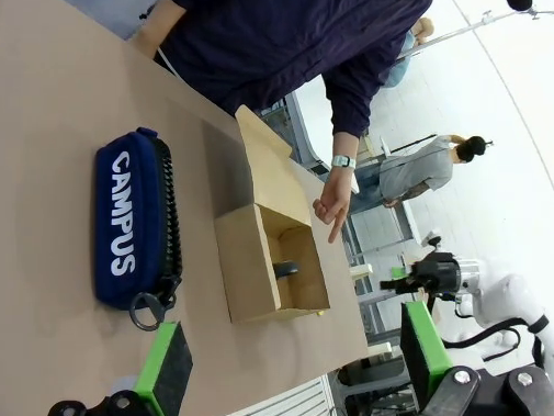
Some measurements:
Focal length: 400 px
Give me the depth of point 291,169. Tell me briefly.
Depth: 87.3 cm.
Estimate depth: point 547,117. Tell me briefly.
378.3 cm or so.
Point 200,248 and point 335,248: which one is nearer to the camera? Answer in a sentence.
Point 200,248 is nearer the lens.
